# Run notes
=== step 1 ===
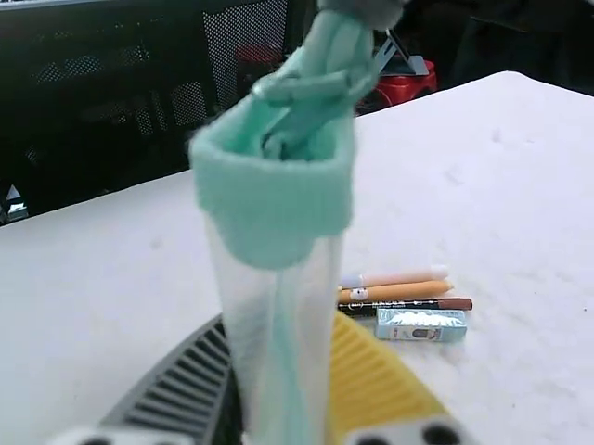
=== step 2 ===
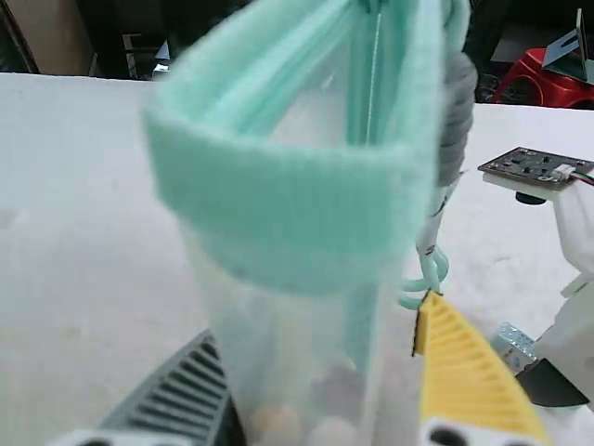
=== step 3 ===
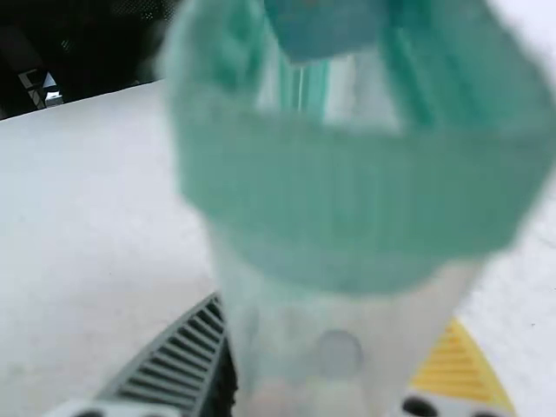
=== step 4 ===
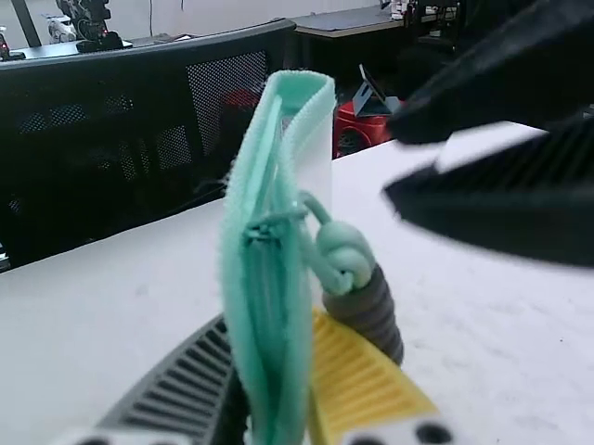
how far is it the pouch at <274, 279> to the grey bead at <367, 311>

Somewhere around 3.3 centimeters.

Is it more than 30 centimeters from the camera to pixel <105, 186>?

Yes.

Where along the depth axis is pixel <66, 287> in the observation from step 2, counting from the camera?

About 25.9 centimeters from the camera.

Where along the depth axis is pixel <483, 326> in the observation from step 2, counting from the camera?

About 28.0 centimeters.

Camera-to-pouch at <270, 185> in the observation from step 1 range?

The pouch at <270, 185> in the observation from step 1 sits about 10.5 centimeters away.

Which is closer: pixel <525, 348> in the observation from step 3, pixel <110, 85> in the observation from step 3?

Looks like pixel <525, 348> in the observation from step 3.

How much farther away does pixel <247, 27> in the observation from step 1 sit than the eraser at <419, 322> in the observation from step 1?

The gap is 26.6 centimeters.

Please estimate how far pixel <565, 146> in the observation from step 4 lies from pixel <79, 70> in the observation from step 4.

roughly 47.3 centimeters

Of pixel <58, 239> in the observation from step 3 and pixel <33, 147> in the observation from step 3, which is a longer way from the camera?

Pixel <33, 147> in the observation from step 3 lies farther out.

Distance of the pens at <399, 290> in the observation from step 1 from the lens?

Approximately 31.1 centimeters.

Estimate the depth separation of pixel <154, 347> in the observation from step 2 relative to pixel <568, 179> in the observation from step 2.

3.6 centimeters more distance.

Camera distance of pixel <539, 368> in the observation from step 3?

Pixel <539, 368> in the observation from step 3 sits about 21.6 centimeters away.

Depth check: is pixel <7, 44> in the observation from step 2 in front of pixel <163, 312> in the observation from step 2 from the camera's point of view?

No.

